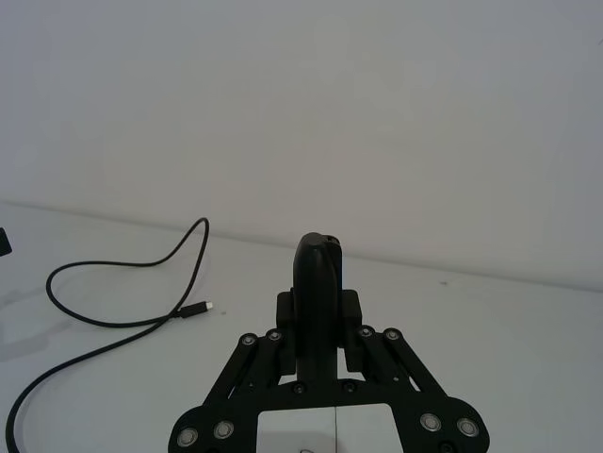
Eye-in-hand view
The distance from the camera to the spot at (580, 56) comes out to three hundred eighty-eight millimetres.
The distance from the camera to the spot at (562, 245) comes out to four hundred seventy-two millimetres.
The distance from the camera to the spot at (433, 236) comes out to five hundred seven millimetres.
